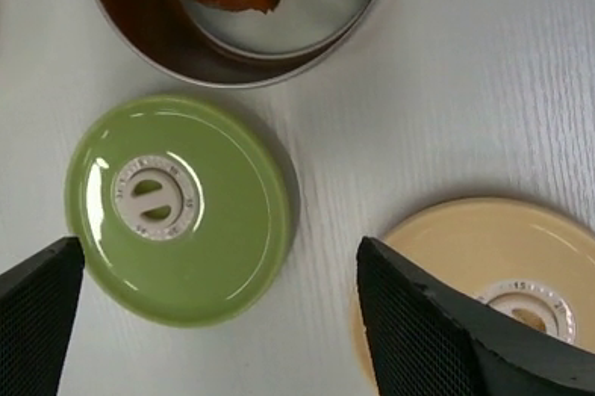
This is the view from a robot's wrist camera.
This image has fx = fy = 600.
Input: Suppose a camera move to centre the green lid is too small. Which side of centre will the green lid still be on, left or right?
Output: left
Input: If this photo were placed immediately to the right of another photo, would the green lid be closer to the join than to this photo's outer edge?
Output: yes
